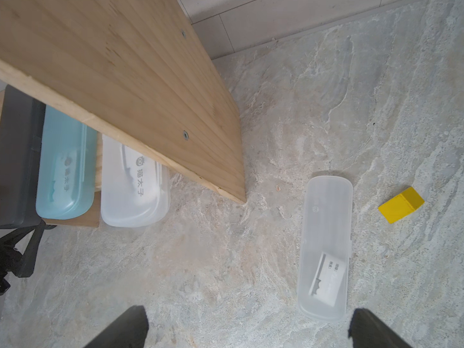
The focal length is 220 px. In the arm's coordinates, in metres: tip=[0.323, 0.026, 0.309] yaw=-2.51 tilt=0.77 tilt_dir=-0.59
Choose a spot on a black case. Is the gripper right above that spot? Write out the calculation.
Black case: at (10, 212)
Where the gripper would land: (302, 271)
Error right in the image ≈ -0.328 m
Error up in the image ≈ 0.069 m
Image right, in the arm's axes = (cos(yaw), sin(yaw)) = (cos(-2.51), sin(-2.51)) = (-0.807, -0.590)
Image up, in the arm's axes = (-sin(yaw), cos(yaw)) = (0.590, -0.807)
Move = error right * image right + error up * image up = -0.328 * (-0.807, -0.590) + 0.069 * (0.590, -0.807) = (0.305, 0.138) m
Goal = tip + move = (0.323, 0.026) + (0.305, 0.138) = (0.628, 0.164) m
Distance to move = sqrt(0.305^2 + 0.138^2) = 0.335 m
Lined up (within 0.02 m)? 0.335 >= 0.02, so no
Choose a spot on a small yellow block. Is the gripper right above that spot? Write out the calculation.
Small yellow block: at (407, 201)
Where the gripper would land: (302, 271)
Error right in the image ≈ 0.157 m
Error up in the image ≈ 0.097 m
Image right, in the arm's axes = (cos(yaw), sin(yaw)) = (cos(-2.51), sin(-2.51)) = (-0.807, -0.590)
Image up, in the arm's axes = (-sin(yaw), cos(yaw)) = (0.590, -0.807)
Move = error right * image right + error up * image up = 0.157 * (-0.807, -0.590) + 0.097 * (0.590, -0.807) = (-0.069, -0.171) m
Goal = tip + move = (0.323, 0.026) + (-0.069, -0.171) = (0.254, -0.145) m
Distance to move = sqrt((-0.069)^2 + (-0.171)^2) = 0.184 m
Lined up (within 0.02 m)? 0.184 >= 0.02, so no
